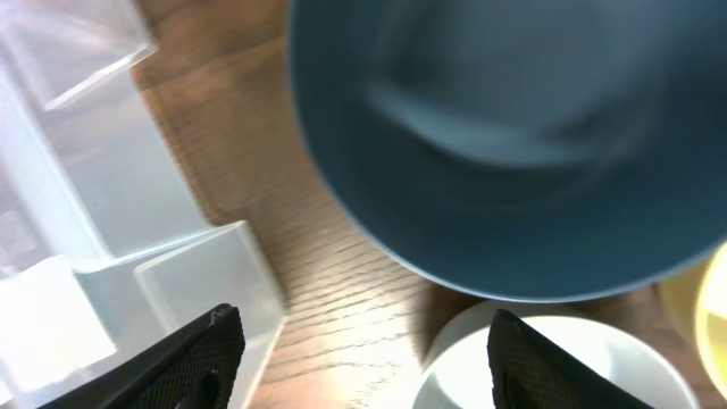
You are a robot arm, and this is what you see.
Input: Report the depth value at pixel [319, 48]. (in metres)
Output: 0.135 m.
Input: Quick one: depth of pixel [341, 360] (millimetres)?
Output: 214 mm.
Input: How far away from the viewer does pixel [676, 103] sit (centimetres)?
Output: 16.0 cm.
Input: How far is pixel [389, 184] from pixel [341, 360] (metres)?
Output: 0.116 m.
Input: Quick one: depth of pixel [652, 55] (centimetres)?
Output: 16.2 cm.
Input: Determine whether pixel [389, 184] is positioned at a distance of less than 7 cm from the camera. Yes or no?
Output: No.
